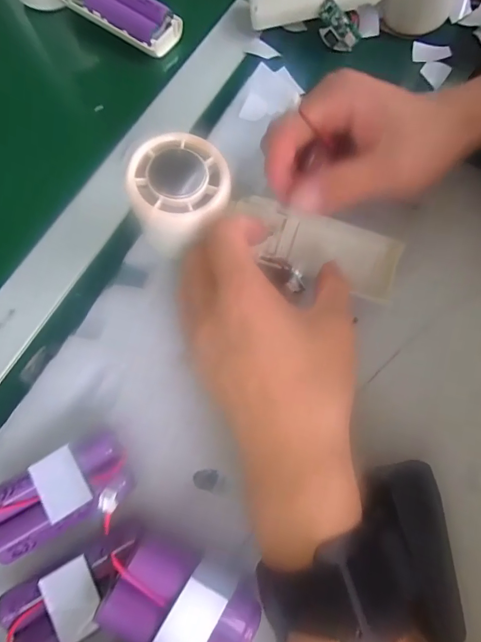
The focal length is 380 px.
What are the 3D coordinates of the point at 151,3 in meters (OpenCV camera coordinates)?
(-0.071, -0.258, 0.316)

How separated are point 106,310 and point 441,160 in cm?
21.4

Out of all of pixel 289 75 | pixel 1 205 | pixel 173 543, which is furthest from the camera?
pixel 1 205

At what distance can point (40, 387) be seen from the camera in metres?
0.231

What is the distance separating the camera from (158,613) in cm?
16.4

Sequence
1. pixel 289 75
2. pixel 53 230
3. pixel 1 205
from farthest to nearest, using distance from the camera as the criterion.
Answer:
pixel 1 205 > pixel 289 75 > pixel 53 230

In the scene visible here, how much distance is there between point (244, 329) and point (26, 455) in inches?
5.46

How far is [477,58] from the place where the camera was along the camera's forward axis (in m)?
0.301

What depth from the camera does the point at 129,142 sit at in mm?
293

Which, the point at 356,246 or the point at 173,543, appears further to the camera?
the point at 356,246

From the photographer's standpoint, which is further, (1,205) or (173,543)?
(1,205)

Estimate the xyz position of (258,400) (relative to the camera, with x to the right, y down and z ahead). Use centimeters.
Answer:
(0.8, 3.4, 16.0)

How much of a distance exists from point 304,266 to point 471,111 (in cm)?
12.5

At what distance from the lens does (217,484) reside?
211 millimetres

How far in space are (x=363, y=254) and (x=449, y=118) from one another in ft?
0.280

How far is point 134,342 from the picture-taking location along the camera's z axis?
23.7cm

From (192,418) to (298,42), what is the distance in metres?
0.318

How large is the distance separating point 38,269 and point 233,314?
0.555 feet

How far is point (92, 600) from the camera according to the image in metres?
0.177

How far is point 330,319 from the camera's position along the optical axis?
7.20 inches

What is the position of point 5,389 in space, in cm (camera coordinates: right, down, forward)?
(-14.2, 4.2, 24.1)

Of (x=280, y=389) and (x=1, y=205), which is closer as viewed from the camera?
(x=280, y=389)

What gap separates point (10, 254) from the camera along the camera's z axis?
59.6cm
